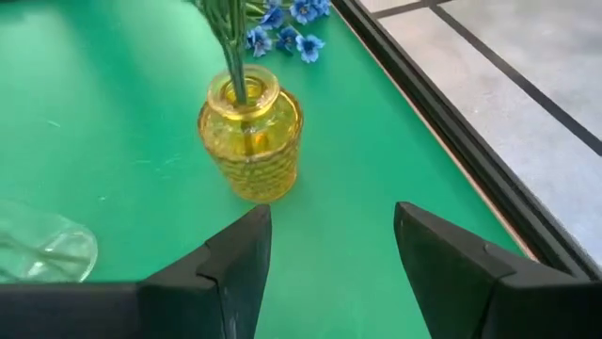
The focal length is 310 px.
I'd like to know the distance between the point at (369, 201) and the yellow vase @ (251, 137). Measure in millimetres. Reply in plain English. Between the point at (369, 201) and the yellow vase @ (251, 137), the distance is 117 millimetres.
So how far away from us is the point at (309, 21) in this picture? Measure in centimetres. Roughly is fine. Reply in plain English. The depth of the point at (309, 21) is 39 centimetres.
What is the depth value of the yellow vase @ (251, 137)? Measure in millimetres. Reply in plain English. The yellow vase @ (251, 137) appears at a camera distance of 190 millimetres.
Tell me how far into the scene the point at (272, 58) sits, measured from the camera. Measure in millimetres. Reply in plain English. The z-distance from the camera to the point at (272, 58) is 352 millimetres.
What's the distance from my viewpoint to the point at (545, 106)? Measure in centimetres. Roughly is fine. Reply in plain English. From the lens, the point at (545, 106) is about 136 centimetres away.
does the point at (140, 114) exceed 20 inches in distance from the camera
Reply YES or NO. NO
